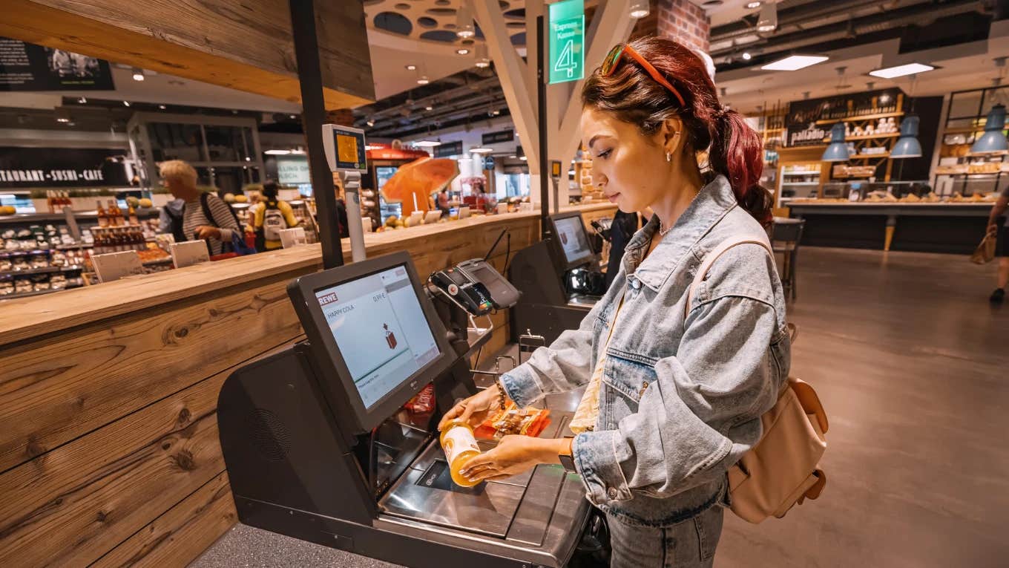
(1) How long would the orange sunglasses at (642, 61) be if I held it up to a ruler, in cm?
Solution: 13.9 centimetres
(2) How long would the beige backpack at (779, 439) be if I held it up to a ruler, in cm?
Solution: 44.2 centimetres
(3) Judging by the image, how wide do you think the orange juice bottle at (459, 449) is, in cm?
Solution: 6.2 centimetres
(4) Where along the depth axis is the beige backpack at (779, 439), counting from the camera, in cm?
Solution: 85.4 centimetres
(5) I'd like the distance from the camera to the orange juice bottle at (459, 449). (Unit: cm)
Solution: 89.1 centimetres
(6) For this image, determine the depth of the snack package at (513, 422). (Unit: cm)
Solution: 118.4 centimetres
